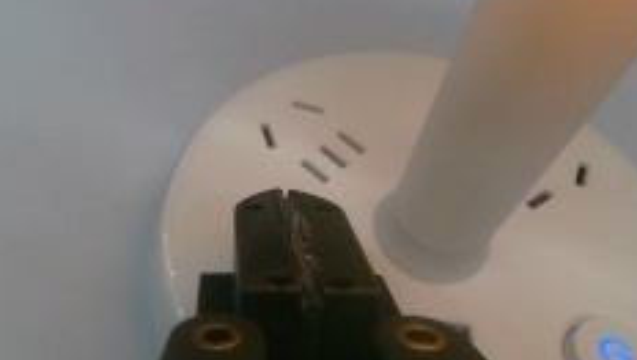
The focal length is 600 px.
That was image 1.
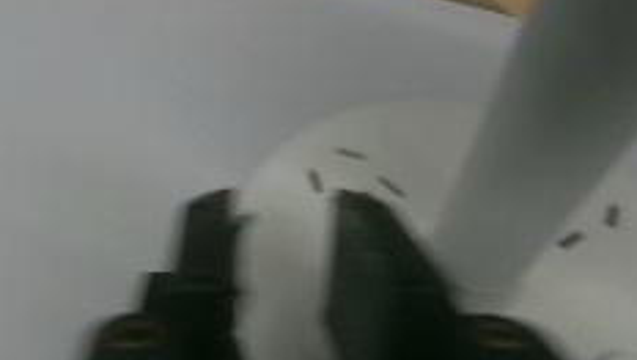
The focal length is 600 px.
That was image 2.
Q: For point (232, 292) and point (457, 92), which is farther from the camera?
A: Point (457, 92)
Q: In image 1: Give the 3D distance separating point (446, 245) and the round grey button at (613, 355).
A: 3.6 cm
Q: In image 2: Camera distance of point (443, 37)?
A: 24.4 cm
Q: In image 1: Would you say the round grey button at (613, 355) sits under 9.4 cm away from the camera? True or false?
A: False
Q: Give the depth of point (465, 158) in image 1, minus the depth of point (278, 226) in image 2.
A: -4.5 cm
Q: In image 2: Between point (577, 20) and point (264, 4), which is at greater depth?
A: Point (264, 4)
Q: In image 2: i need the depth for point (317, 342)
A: 12.9 cm
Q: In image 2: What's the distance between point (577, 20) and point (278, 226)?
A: 8.2 cm
